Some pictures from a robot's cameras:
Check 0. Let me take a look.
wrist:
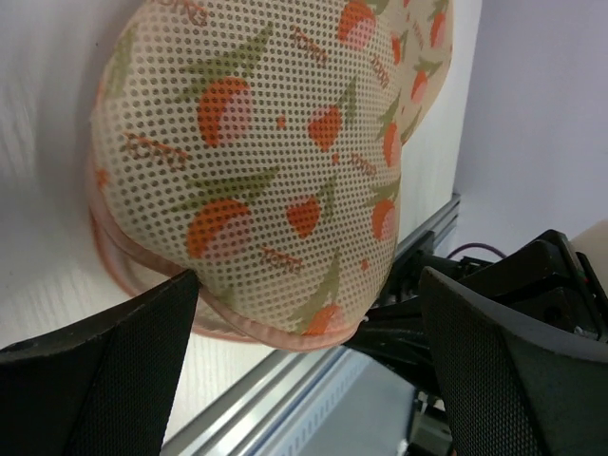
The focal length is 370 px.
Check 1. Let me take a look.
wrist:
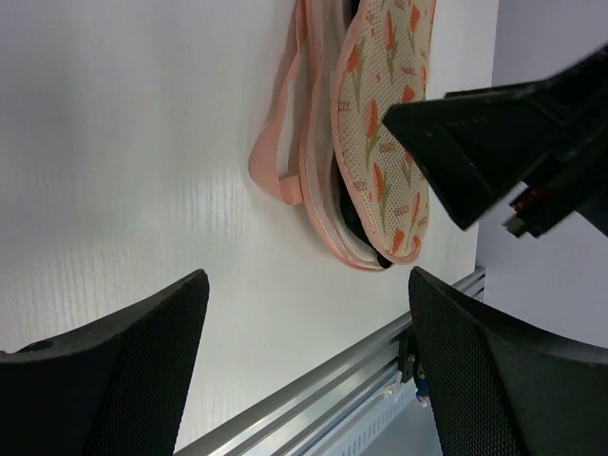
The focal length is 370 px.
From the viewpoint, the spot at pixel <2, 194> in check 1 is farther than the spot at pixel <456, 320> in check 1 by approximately 6 cm.
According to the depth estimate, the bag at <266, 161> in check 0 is 16 cm from the camera.
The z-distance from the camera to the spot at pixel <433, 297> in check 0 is 13 cm.
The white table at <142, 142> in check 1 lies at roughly 20 cm from the camera.
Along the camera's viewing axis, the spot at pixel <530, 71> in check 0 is 63 cm out.
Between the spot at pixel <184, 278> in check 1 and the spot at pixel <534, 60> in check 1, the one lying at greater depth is the spot at pixel <534, 60> in check 1.
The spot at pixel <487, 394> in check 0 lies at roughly 9 cm from the camera.
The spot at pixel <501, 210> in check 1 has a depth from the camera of 75 cm.
